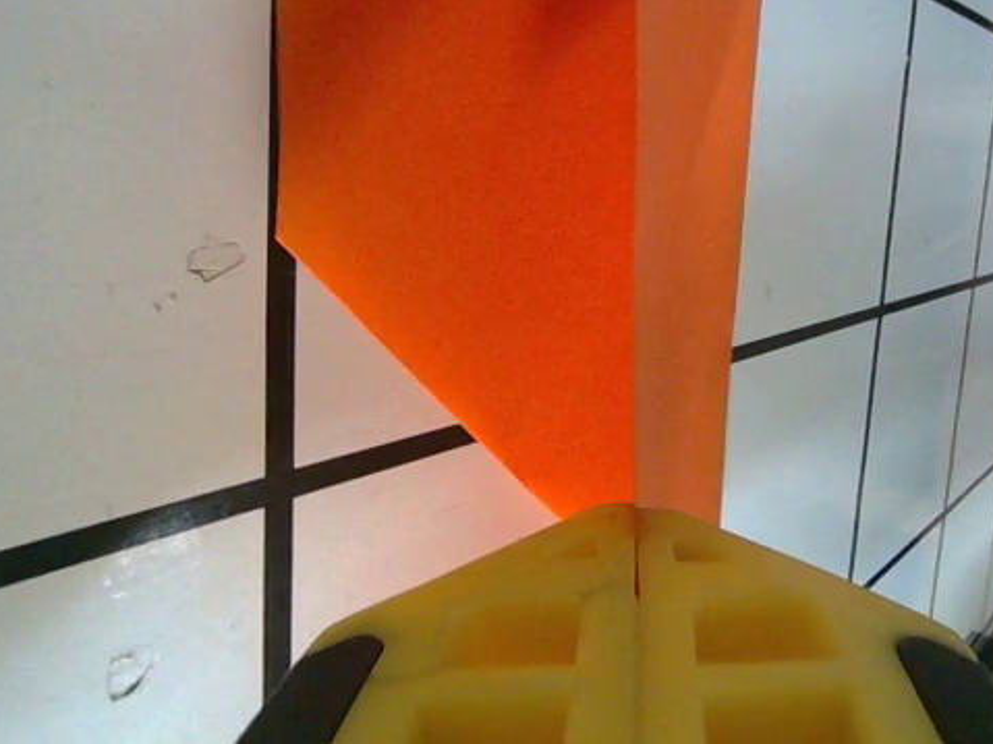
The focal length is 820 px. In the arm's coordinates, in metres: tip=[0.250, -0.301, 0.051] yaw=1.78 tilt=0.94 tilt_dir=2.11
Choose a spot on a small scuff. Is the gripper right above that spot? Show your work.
Small scuff: pixel (131, 666)
Where the gripper would land: (397, 452)
Offset right in the image ≈ -0.037 m
Offset up in the image ≈ -0.014 m
Image right, in the arm's axes = (cos(yaw), sin(yaw)) = (cos(1.78), sin(1.78)) = (-0.208, 0.978)
Image up, in the arm's axes = (-sin(yaw), cos(yaw)) = (-0.978, -0.208)
Move = offset right * image right + offset up * image up = -0.037 * (-0.208, 0.978) + (-0.014) * (-0.978, -0.208) = (0.021, -0.033) m
New position = tip + move = (0.250, -0.301) + (0.021, -0.033) = (0.271, -0.334) m
Length of the move = sqrt(0.021^2 + (-0.033)^2) = 0.039 m
Lined up (within 0.02 m)? 0.039 >= 0.02, so no
